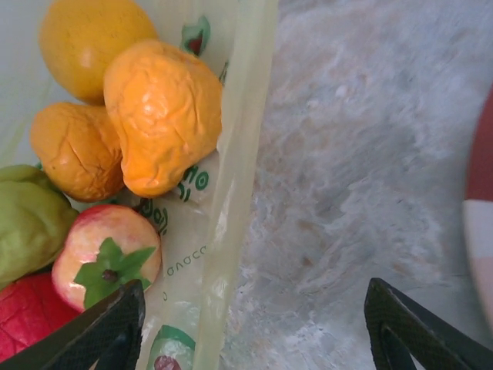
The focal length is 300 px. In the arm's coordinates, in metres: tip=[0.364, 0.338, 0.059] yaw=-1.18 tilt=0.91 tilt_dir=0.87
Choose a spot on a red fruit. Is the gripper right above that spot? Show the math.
Red fruit: pixel (33, 311)
Spot straight below the gripper: (312, 292)
Error right in the image ≈ -0.137 m
Error up in the image ≈ -0.010 m
Image right, in the arm's axes = (cos(yaw), sin(yaw)) = (cos(-1.18), sin(-1.18)) = (0.381, -0.925)
Image up, in the arm's axes = (-sin(yaw), cos(yaw)) = (0.925, 0.381)
Move = error right × image right + error up × image up = -0.137 × (0.381, -0.925) + (-0.010) × (0.925, 0.381) = (-0.061, 0.123) m
Goal = tip + move = (0.364, 0.338) + (-0.061, 0.123) = (0.303, 0.461) m
Length of the move = √((-0.061)² + 0.123²) = 0.137 m
Lined up (within 0.02 m)? 0.137 ≥ 0.02, so no
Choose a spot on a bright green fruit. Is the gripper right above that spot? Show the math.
Bright green fruit: pixel (38, 216)
Spot straight below the gripper: (312, 292)
Error right in the image ≈ -0.135 m
Error up in the image ≈ 0.039 m
Image right, in the arm's axes = (cos(yaw), sin(yaw)) = (cos(-1.18), sin(-1.18)) = (0.381, -0.925)
Image up, in the arm's axes = (-sin(yaw), cos(yaw)) = (0.925, 0.381)
Move = error right × image right + error up × image up = -0.135 × (0.381, -0.925) + 0.039 × (0.925, 0.381) = (-0.015, 0.140) m
Goal = tip + move = (0.364, 0.338) + (-0.015, 0.140) = (0.349, 0.478) m
Length of the move = √((-0.015)² + 0.140²) = 0.141 m
Lined up (within 0.02 m)? 0.141 ≥ 0.02, so no
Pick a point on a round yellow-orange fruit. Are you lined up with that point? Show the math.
Round yellow-orange fruit: pixel (163, 92)
Spot straight below the gripper: (312, 292)
Error right in the image ≈ -0.044 m
Error up in the image ≈ 0.087 m
Image right, in the arm's axes = (cos(yaw), sin(yaw)) = (cos(-1.18), sin(-1.18)) = (0.381, -0.925)
Image up, in the arm's axes = (-sin(yaw), cos(yaw)) = (0.925, 0.381)
Move = error right × image right + error up × image up = -0.044 × (0.381, -0.925) + 0.087 × (0.925, 0.381) = (0.064, 0.074) m
Goal = tip + move = (0.364, 0.338) + (0.064, 0.074) = (0.428, 0.412) m
Length of the move = √(0.064² + 0.074²) = 0.098 m
Lined up (within 0.02 m)? 0.098 ≥ 0.02, so no
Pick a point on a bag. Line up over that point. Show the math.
Bag: pixel (199, 219)
Spot straight below the gripper: (312, 292)
Error right in the image ≈ -0.065 m
Error up in the image ≈ 0.041 m
Image right, in the arm's axes = (cos(yaw), sin(yaw)) = (cos(-1.18), sin(-1.18)) = (0.381, -0.925)
Image up, in the arm's axes = (-sin(yaw), cos(yaw)) = (0.925, 0.381)
Move = error right × image right + error up × image up = -0.065 × (0.381, -0.925) + 0.041 × (0.925, 0.381) = (0.013, 0.076) m
Goal = tip + move = (0.364, 0.338) + (0.013, 0.076) = (0.377, 0.414) m
Length of the move = √(0.013² + 0.076²) = 0.077 m
Lined up before the move (within 0.02 m)? 0.077 ≥ 0.02, so no
